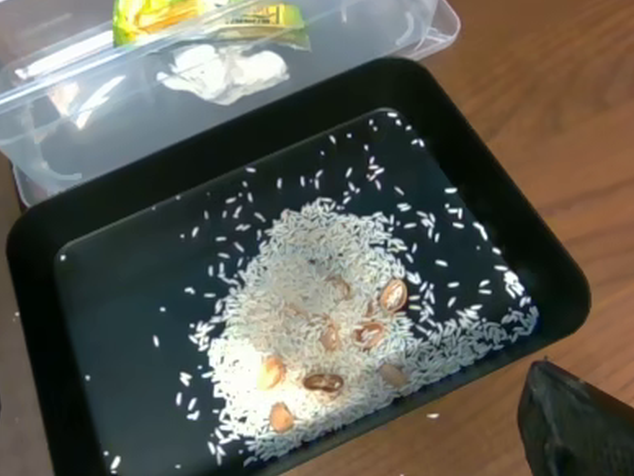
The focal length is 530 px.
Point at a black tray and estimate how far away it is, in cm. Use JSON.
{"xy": [105, 260], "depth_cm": 32.8}
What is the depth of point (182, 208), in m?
0.336
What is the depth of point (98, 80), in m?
0.286
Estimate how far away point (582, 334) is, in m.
0.277
